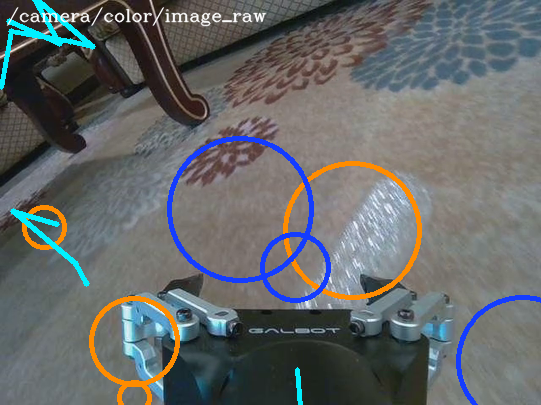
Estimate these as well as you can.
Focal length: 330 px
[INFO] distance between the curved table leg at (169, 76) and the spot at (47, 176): 25.7 inches
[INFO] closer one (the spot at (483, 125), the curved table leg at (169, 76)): The spot at (483, 125)
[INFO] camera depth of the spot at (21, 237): 30.8 inches
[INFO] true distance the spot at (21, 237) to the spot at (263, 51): 34.0 inches
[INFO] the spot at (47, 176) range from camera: 43.9 inches
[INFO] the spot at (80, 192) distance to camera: 32.5 inches
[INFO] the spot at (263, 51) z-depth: 42.1 inches
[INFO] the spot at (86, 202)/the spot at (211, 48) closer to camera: The spot at (86, 202)
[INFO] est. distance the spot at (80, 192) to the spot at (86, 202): 3.5 inches
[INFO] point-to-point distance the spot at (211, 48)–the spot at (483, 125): 44.3 inches
